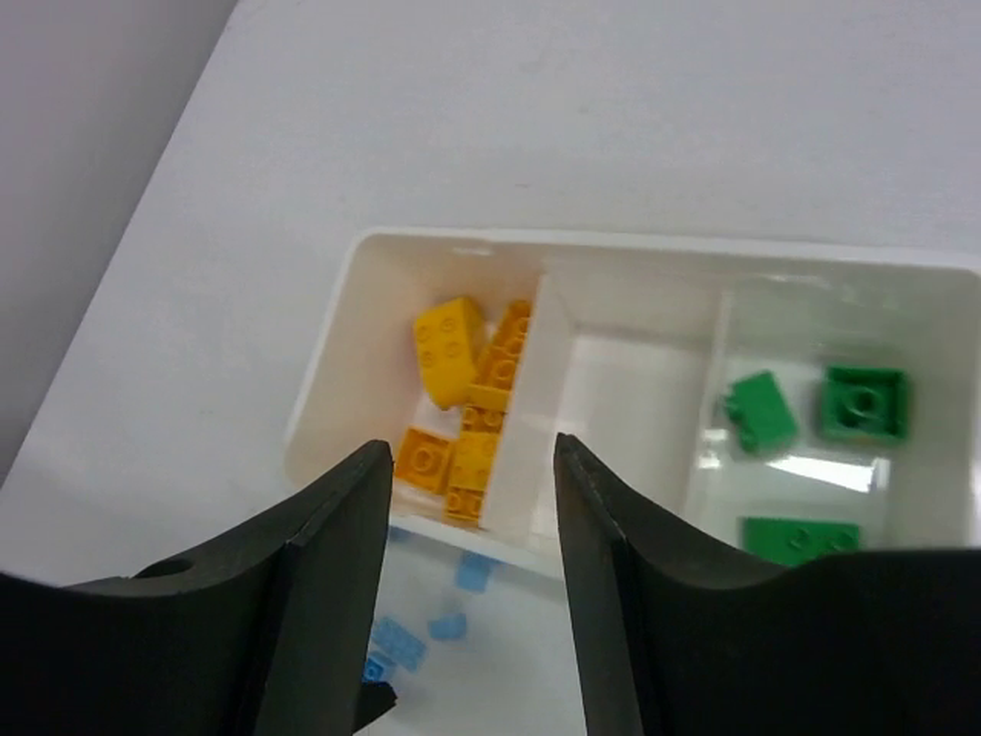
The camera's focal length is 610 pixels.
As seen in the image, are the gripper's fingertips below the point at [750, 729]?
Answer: no
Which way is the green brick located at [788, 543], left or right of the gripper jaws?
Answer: right
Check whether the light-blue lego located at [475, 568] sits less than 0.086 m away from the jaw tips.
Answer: no
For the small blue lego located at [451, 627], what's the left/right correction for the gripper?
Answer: 1.7 cm left
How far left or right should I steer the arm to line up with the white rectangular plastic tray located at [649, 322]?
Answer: 8.8 cm right
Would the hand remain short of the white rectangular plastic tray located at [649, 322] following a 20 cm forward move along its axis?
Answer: no
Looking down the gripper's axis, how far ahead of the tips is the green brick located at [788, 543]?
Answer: 2.8 cm
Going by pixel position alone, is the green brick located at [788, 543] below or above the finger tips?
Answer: below
